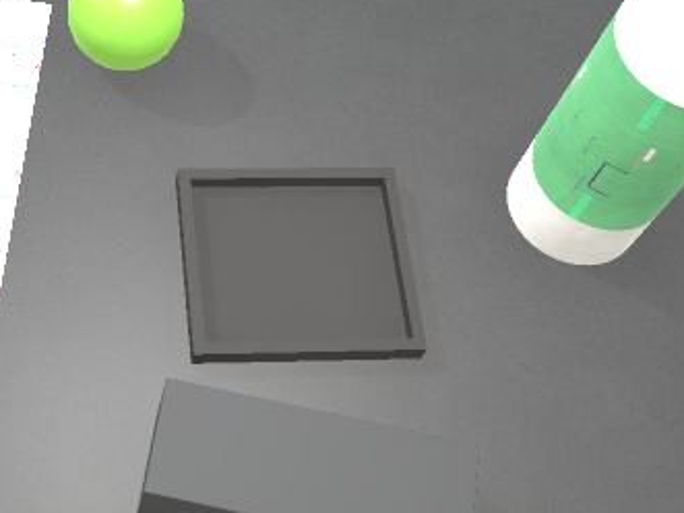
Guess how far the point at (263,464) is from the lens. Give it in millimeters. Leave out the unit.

590

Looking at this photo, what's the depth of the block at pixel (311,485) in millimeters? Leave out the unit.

591

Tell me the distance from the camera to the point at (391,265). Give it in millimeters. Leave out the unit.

707

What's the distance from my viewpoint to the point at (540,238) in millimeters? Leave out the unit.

729

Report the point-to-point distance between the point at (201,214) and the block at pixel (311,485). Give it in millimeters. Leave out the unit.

176

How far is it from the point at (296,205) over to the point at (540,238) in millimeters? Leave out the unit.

136

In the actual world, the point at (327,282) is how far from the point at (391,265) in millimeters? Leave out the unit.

38

